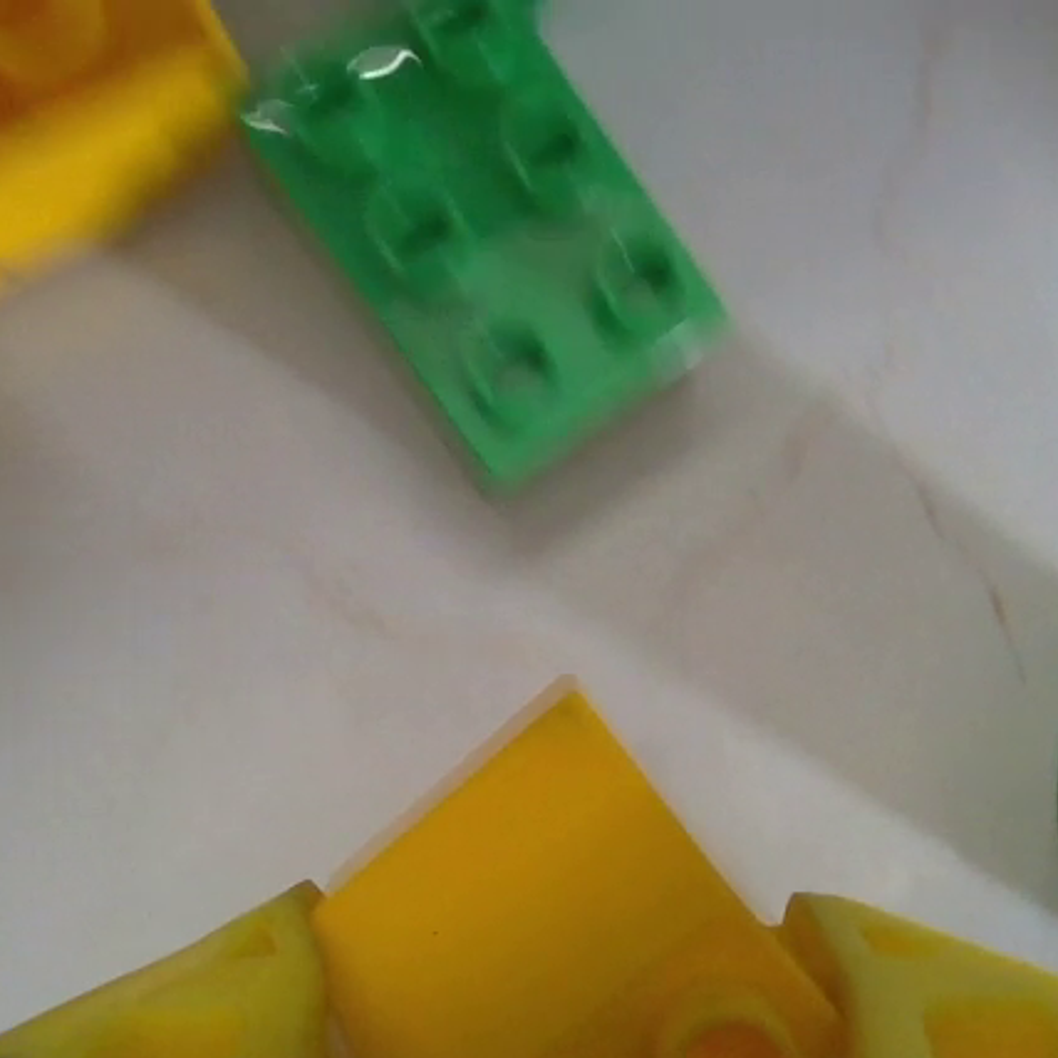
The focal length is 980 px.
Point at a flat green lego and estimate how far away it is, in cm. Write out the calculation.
Position in the image: (481, 236)
Edge pixels: (364, 299), (605, 134)
Apparent size = √((605 − 364)² + (299 − 134)²) = 292 px
Actual size ≈ 3.1 cm
Distance from the camera = focal length × actual size / apparent size = 980 × 3.1 / 292 = 10.4 cm
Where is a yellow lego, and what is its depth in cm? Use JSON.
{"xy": [521, 942], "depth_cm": 7.7}
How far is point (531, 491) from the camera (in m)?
0.12
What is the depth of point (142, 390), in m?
0.12
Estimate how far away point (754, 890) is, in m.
0.12
